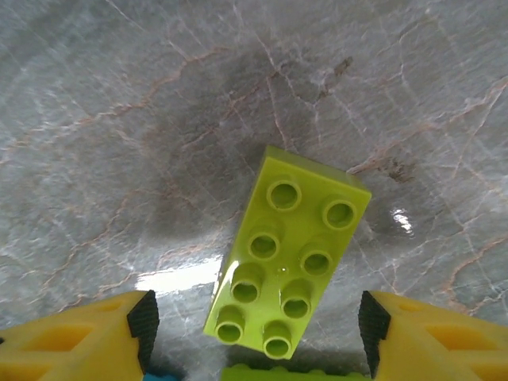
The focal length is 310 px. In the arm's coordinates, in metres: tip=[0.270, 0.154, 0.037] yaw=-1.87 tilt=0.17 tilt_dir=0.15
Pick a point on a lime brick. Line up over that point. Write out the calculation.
Lime brick: pixel (290, 254)
Spot straight below the gripper: (259, 299)
Error right in the image: about 0.009 m
Error up in the image: about 0.016 m
Image right, in the arm's axes = (cos(yaw), sin(yaw)) = (cos(-1.87), sin(-1.87)) = (-0.295, -0.956)
Image up, in the arm's axes = (-sin(yaw), cos(yaw)) = (0.956, -0.295)
Move = error right * image right + error up * image up = 0.009 * (-0.295, -0.956) + 0.016 * (0.956, -0.295) = (0.013, -0.013) m
Target = tip + move = (0.270, 0.154) + (0.013, -0.013) = (0.283, 0.141) m
Length of the move = sqrt(0.013^2 + (-0.013)^2) = 0.018 m
Lined up already (within 0.02 m)? 0.018 < 0.02, so yes
